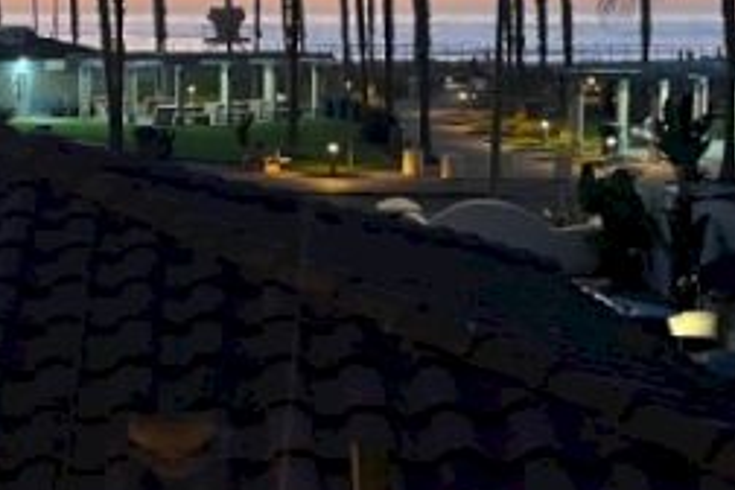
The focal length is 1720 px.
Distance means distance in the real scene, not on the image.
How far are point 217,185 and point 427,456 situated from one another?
14.7 ft

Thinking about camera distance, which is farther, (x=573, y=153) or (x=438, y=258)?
(x=573, y=153)

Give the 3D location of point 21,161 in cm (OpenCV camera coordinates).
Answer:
(-180, -43, 887)

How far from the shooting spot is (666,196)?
3250 centimetres

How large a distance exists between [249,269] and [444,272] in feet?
7.44

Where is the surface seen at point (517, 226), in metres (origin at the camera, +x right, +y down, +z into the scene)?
(2.43, -0.32, 28.46)

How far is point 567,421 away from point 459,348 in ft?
2.12

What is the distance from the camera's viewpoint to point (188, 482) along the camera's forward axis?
5.75 metres

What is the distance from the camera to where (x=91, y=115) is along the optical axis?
68440 millimetres

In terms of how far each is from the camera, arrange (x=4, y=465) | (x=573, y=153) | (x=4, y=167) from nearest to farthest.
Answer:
(x=4, y=465), (x=4, y=167), (x=573, y=153)

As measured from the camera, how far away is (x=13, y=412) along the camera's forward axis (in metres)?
6.24

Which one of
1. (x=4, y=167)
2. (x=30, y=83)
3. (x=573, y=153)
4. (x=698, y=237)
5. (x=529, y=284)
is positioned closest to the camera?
(x=4, y=167)

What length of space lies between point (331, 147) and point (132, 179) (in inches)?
1652

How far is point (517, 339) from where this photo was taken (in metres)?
6.98

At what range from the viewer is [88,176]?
8597 mm

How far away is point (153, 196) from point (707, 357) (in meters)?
10.9

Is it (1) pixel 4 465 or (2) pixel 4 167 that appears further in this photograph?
(2) pixel 4 167

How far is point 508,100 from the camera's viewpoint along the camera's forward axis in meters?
77.1

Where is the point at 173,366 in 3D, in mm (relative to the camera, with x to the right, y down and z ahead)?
(-756, 473, 6709)

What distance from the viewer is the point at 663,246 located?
94.2 feet

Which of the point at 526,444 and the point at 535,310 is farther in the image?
the point at 535,310

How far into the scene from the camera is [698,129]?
28699 millimetres

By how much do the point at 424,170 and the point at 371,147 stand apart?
718 cm
